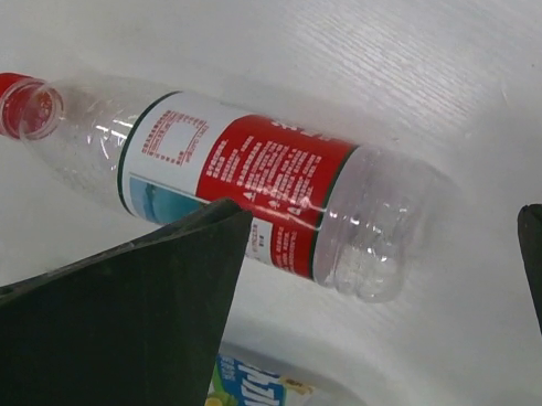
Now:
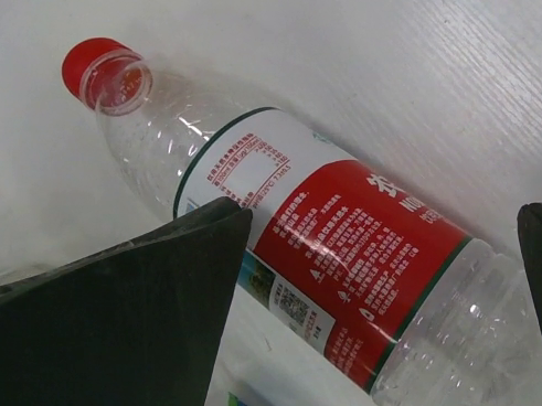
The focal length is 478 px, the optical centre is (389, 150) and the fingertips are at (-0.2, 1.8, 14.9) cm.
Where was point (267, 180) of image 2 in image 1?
[192, 139]
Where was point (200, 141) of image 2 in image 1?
[126, 129]
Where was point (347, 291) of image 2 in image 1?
[275, 199]
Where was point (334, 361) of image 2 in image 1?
[279, 261]
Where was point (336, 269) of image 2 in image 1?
[263, 186]
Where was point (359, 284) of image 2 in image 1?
[283, 191]
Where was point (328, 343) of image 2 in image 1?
[272, 246]
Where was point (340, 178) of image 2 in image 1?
[250, 125]
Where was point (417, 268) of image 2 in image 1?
[323, 169]
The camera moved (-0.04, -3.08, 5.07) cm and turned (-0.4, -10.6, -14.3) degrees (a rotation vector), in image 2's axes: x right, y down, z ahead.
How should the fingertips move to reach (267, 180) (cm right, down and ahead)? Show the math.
Same point in image 1: (192, 139)
Lens distortion: small
With the camera's turn undone = (192, 139) rotated by (0.4, 10.6, 14.3) degrees = (297, 101)
Parallax in y = 101 - 180 = -79 px
Pixels from centre = 101 - 150 = -49 px
Depth = (focal length × move down - pixels from centre × move ahead) / parallax = (478 × (-3.08) - (-49) × 5.07) / (-79) = (-1472.24 - (-248.43)) / (-79) = -1223.81 / (-79) = 15.5 cm
Right of the camera = (x - centre x) × depth / focal length = (267 - 389) × 15.5 / 478 = -4.0 cm
Down from the camera = (y - centre y) × depth / focal length = (180 - 150) × 15.5 / 478 = 1.0 cm
Offset = (right, down, depth) - fingertips = (-4.0, 1.0, 15.5) - (-0.2, 1.8, 14.9) = (-3.8, -0.8, 0.6) cm
Would closing now pinch that exact spot? maybe
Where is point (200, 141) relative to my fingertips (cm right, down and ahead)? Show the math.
Same point in image 1: (126, 129)
Lens distortion: small
With the camera's turn undone = (126, 129) rotated by (0.4, 10.6, 14.3) degrees = (243, 78)
Parallax in y = 78 - 141 = -63 px
Pixels from centre = 78 - 150 = -72 px
Depth = (focal length × move down - pixels from centre × move ahead) / parallax = (478 × (-3.08) - (-72) × 5.07) / (-63) = (-1472.24 - (-365.04)) / (-63) = -1107.2 / (-63) = 17.6 cm
Right of the camera = (x - centre x) × depth / focal length = (200 - 389) × 17.6 / 478 = -7.0 cm
Down from the camera = (y - centre y) × depth / focal length = (141 - 150) × 17.6 / 478 = -0.3 cm
Offset = (right, down, depth) - fingertips = (-7.0, -0.3, 17.6) - (-0.2, 1.8, 14.9) = (-6.8, -2.1, 2.7) cm
Would closing now pinch that exact spot? no
